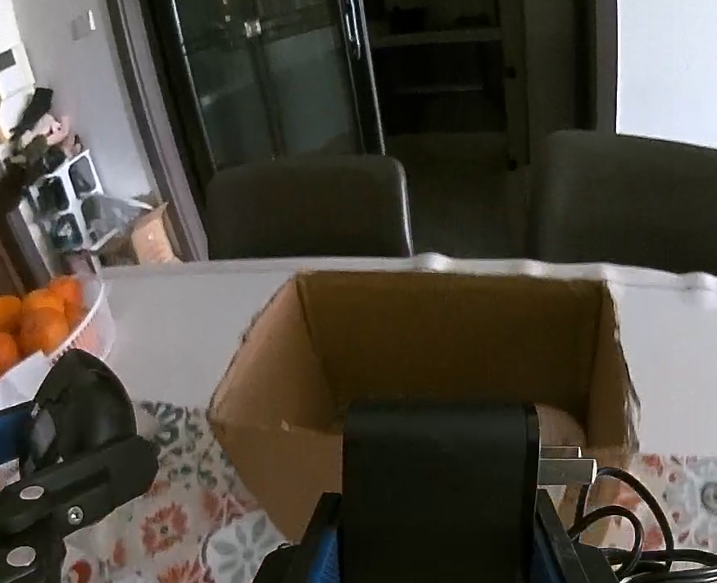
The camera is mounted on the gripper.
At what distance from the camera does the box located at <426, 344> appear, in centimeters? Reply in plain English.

38.6 centimeters or so.

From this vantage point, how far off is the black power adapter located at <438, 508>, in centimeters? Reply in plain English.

I'd estimate 9.5 centimeters.

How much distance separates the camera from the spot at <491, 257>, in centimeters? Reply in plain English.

The spot at <491, 257> sits about 196.0 centimeters away.

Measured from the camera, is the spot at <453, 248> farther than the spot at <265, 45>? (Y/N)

Y

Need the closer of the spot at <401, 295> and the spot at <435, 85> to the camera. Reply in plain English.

Looks like the spot at <401, 295>.

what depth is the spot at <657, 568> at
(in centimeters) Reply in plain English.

The depth is 10.9 centimeters.

